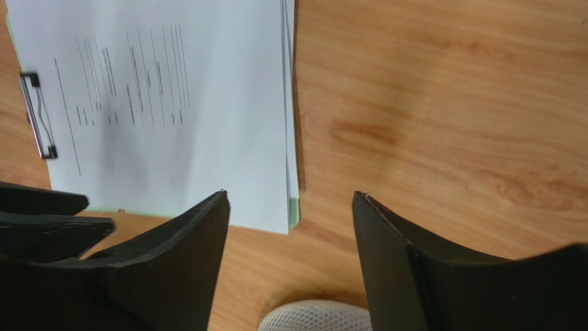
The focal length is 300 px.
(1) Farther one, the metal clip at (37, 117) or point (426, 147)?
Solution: the metal clip at (37, 117)
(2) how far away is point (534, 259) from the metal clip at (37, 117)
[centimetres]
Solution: approx. 44.3 cm
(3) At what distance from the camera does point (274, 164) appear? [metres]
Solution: approx. 0.261 m
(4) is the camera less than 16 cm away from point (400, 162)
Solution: no
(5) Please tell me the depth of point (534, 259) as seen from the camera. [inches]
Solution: approx. 1.6 in
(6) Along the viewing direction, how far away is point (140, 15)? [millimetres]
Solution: approx. 263 mm
